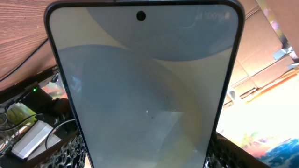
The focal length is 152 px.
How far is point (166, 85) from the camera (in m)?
0.071
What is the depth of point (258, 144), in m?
1.116
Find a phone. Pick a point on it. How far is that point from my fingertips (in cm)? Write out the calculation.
Where the fingertips would meet: pixel (148, 137), depth ≈ 9.5 cm
Phone: pixel (145, 89), depth ≈ 7.3 cm
Ahead = object depth − fingertip depth = 7.3 − 9.5 = -2.2 cm
Right of the fingertips ≈ -0.1 cm
Down from the fingertips ≈ -3.1 cm
Total distance = √(ahead² + right² + down²) = √((-2.2)² + (-0.1)² + (-3.1)²) = 3.8 cm
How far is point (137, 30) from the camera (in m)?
0.060
